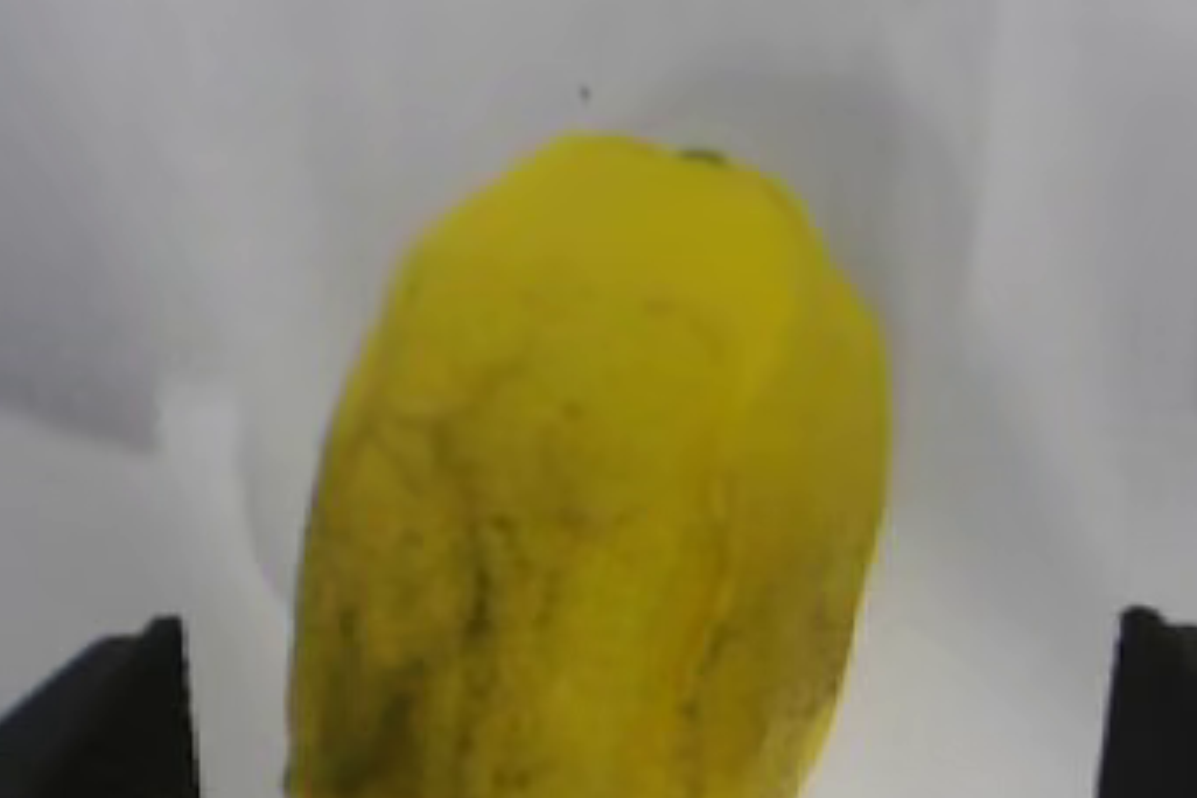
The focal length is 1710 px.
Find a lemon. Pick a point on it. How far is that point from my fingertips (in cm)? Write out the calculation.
Where the fingertips would meet: at (638, 748), depth ≈ 12.1 cm
Lemon: at (586, 568), depth ≈ 11.4 cm
Ahead = object depth − fingertip depth = 11.4 − 12.1 = -0.7 cm
Right of the fingertips ≈ -0.3 cm
Down from the fingertips ≈ -1.3 cm
Straight-line distance = √(ahead² + right² + down²) = √((-0.7)² + (-0.3)² + (-1.3)²) = 1.5 cm
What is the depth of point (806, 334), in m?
0.124
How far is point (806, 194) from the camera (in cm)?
15.4
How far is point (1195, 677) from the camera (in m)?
0.107
